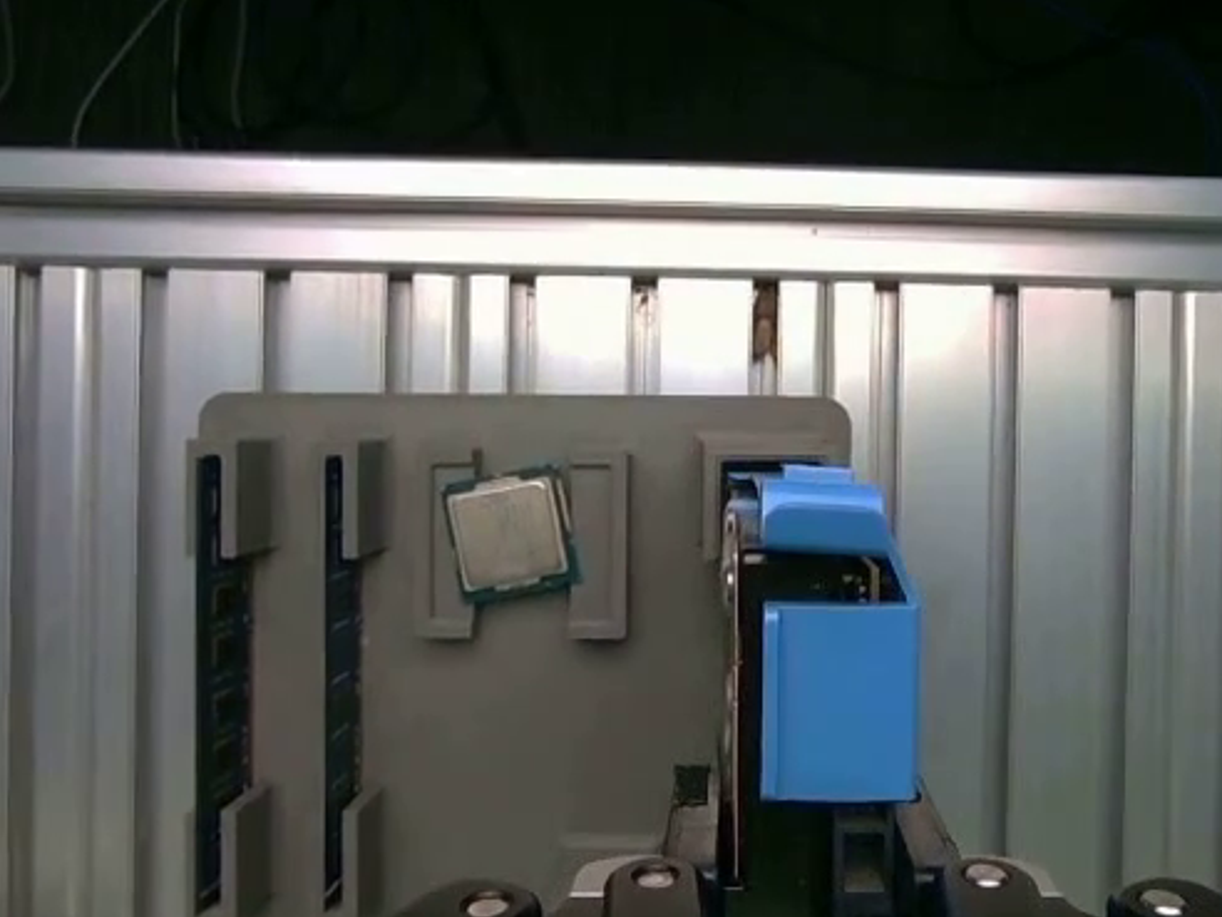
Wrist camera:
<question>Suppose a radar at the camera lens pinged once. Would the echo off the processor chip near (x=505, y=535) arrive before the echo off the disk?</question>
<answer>No.</answer>
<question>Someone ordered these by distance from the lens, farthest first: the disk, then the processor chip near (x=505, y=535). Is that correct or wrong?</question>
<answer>Wrong.</answer>
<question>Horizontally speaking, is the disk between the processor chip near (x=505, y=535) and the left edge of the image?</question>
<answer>No.</answer>
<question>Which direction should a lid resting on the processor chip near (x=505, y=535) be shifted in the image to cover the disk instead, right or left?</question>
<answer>Right.</answer>
